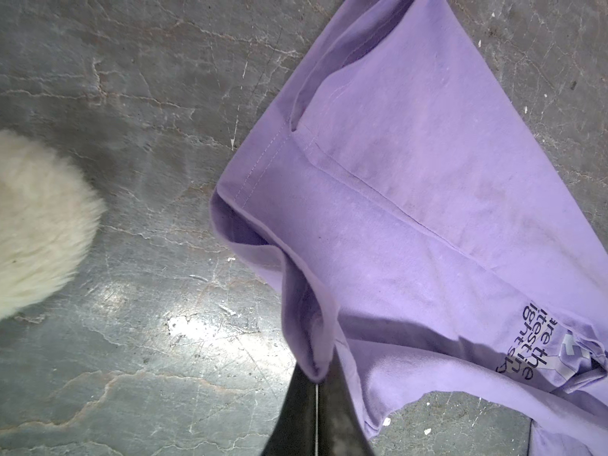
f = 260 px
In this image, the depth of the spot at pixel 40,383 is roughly 6.1 inches.
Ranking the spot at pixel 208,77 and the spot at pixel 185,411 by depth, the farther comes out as the spot at pixel 185,411.
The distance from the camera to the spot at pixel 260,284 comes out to 7.0 inches.
